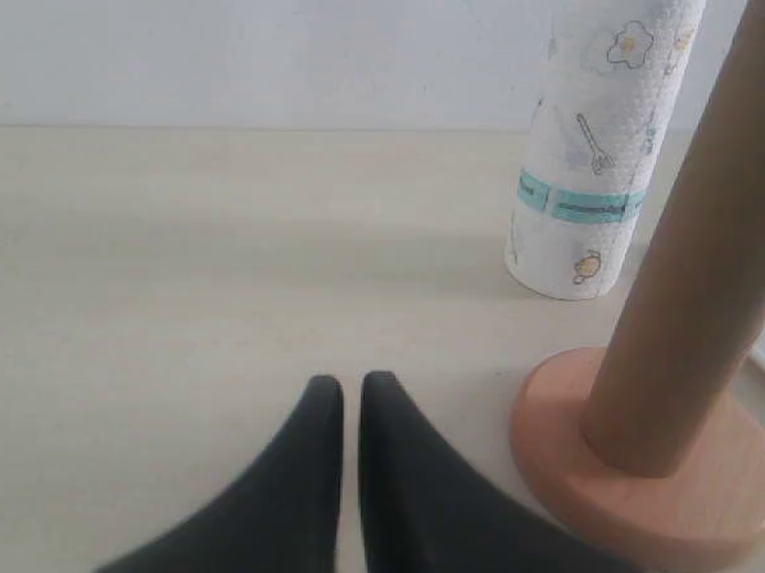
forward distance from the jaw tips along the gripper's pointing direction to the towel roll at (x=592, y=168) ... 28.6cm
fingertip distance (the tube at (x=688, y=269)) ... 18.5cm
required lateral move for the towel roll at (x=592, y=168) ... Right
